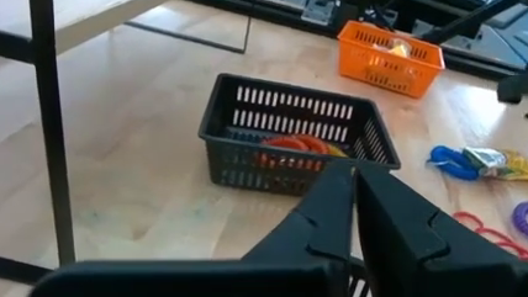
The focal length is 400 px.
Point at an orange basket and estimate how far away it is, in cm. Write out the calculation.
Location: (402, 74)
Opposite edges: (339, 44), (436, 74)
Apparent size = √((436 − 339)² + (74 − 44)²) = 102 px
Actual size ≈ 14.1 cm
Distance = focal length × actual size / apparent size = 400 × 14.1 / 102 = 55.3 cm
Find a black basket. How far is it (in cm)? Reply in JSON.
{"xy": [259, 110], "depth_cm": 39.8}
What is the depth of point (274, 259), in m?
0.058
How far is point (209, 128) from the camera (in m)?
0.312
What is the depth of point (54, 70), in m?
0.169
